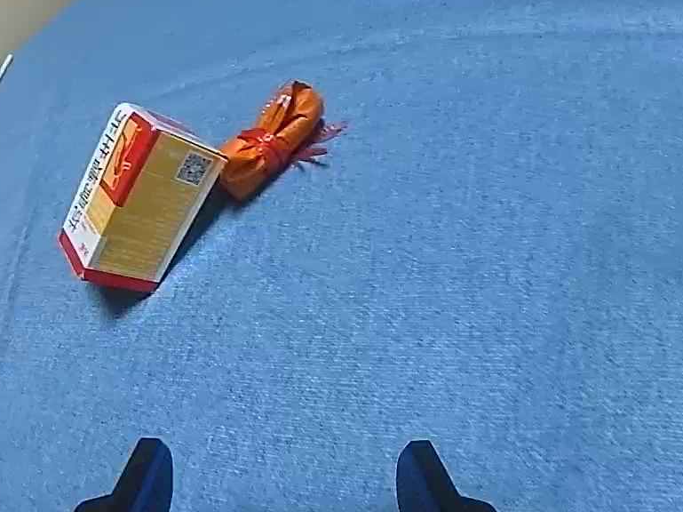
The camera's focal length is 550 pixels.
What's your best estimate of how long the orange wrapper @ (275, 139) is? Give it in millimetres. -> Roughly 70 mm
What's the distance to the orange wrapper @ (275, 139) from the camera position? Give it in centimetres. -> Roughly 26.7 cm
